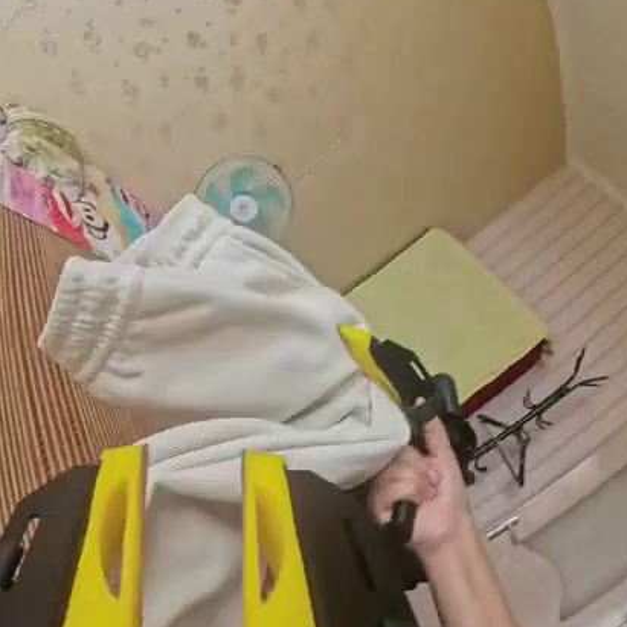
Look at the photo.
How far does pixel (432, 165) lie from the point of view of this shot, in feet?
7.4
depth from camera for pixel (559, 571)
(in feet)
6.2
Is pixel (218, 157) or is pixel (80, 186) the farther one from the camera?
pixel (218, 157)
Camera-to-pixel (0, 371) range, in feet?
1.2
Seen from the camera, which is farther off, pixel (310, 234) or pixel (243, 115)?
pixel (310, 234)
